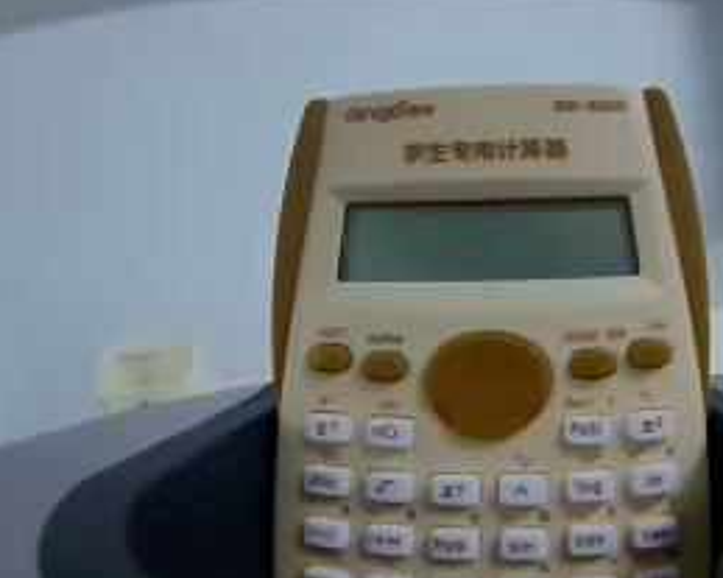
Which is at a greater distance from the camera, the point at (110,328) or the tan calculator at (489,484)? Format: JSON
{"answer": "point at (110,328)"}
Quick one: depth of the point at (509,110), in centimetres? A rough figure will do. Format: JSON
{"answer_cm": 8}
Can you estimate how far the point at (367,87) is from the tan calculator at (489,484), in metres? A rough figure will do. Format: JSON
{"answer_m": 0.69}
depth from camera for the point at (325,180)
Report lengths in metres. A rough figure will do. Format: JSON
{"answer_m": 0.09}
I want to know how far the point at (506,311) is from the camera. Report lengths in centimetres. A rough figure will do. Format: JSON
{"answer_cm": 7}
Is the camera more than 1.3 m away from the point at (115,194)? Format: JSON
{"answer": false}
